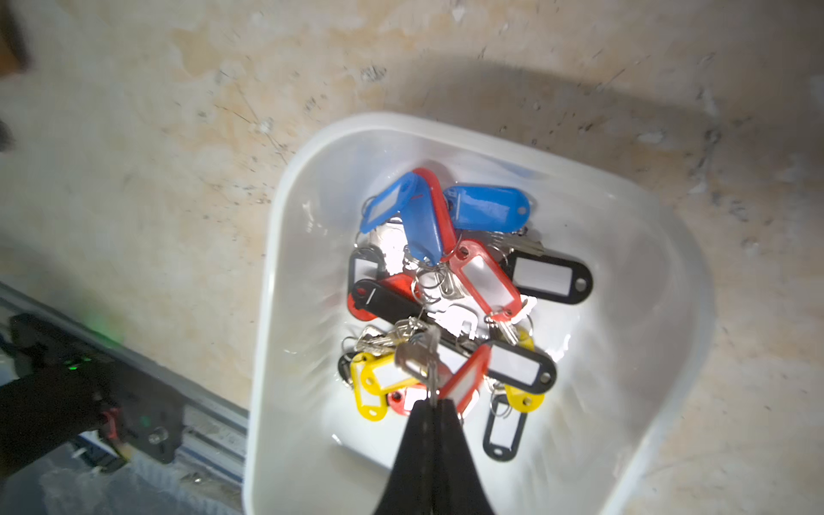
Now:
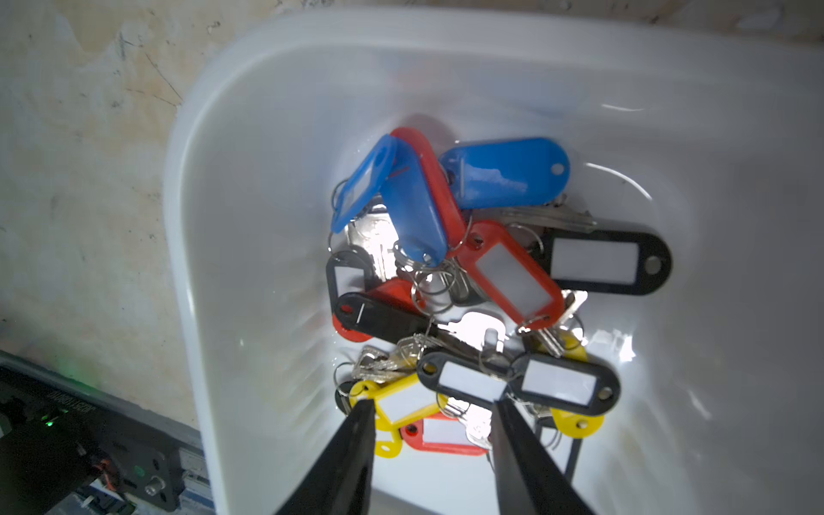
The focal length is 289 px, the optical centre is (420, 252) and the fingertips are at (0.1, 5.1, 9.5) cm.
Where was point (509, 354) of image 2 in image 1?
[478, 341]
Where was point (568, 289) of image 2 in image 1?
[524, 294]
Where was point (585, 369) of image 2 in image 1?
[532, 357]
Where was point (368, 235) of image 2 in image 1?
[384, 238]
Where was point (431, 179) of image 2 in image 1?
[437, 205]
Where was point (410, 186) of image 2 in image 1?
[421, 207]
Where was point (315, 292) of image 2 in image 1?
[337, 277]
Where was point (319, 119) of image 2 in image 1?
[369, 157]
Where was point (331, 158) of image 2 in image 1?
[366, 180]
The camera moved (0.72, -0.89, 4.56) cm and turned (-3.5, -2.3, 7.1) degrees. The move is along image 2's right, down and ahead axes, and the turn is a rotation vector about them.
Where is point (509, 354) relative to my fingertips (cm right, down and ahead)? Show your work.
In image 1: (478, 341)
Lens distortion: small
With the camera's turn undone = (478, 341) rotated by (3.5, 2.3, -7.1) degrees = (499, 314)
Shift in y = 314 − 354 = -40 px
Pixels from centre = 314 − 252 = 62 px
Depth = (focal length × move down − pixels from centre × move ahead) ÷ shift = (289 × (-0.89) − 62 × 4.56) ÷ (-40) = (-257.21 − 282.72) ÷ (-40) = -539.93 ÷ (-40) = 13.5 cm
Right of the camera ≈ 4.1 cm
Down from the camera ≈ 4.5 cm
From the fingertips = (right, down, depth) − fingertips = (4.1, 4.5, 13.5) − (0.1, 5.1, 9.5) = (4.0, -0.6, 4.0) cm
Is that point where the fingertips would close? no
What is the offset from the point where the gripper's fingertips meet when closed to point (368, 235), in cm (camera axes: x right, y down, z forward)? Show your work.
In image 1: (384, 238)
Lens distortion: small
With the camera's turn undone = (384, 238) rotated by (3.5, 2.3, -7.1) degrees = (393, 224)
Shift in x = 393 − 368 = 25 px
Pixels from centre = 393 − 420 = -27 px
Depth = (focal length × move right − pixels from centre × move ahead) ÷ shift = (289 × 0.72 − (-27) × 4.56) ÷ 25 = (208.08 − (-123.12)) ÷ 25 = 331.2 ÷ 25 = 13.2 cm
Right of the camera = (x − centre x) × depth ÷ focal length = (368 − 420) × 13.2 ÷ 289 = -2.4 cm
Down from the camera = (y − centre y) × depth ÷ focal length = (235 − 252) × 13.2 ÷ 289 = -0.8 cm
From the fingertips = (right, down, depth) − fingertips = (-2.4, -0.8, 13.2) − (0.1, 5.1, 9.5) = (-2.5, -5.9, 3.7) cm
Is that point where the fingertips would close? no
